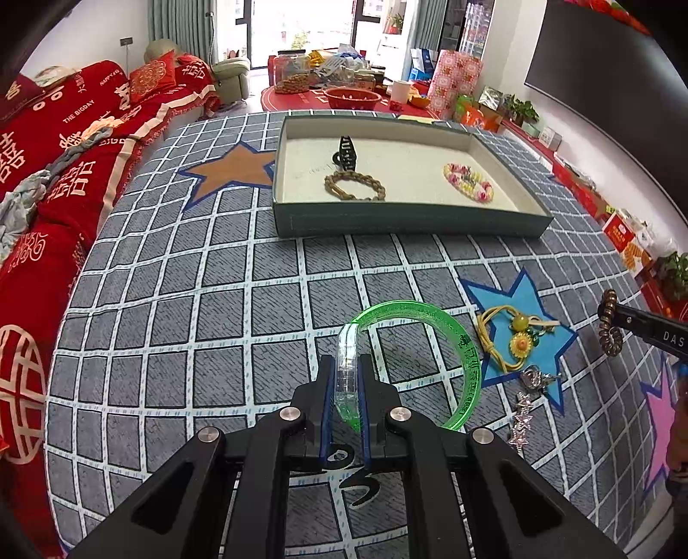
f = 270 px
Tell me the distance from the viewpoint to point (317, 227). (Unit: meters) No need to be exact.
0.20 meters
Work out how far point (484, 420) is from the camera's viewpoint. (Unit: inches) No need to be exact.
5 inches
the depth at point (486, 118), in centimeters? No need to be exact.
166 centimeters
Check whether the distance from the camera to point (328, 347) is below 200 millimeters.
yes
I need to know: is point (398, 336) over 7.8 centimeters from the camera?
yes
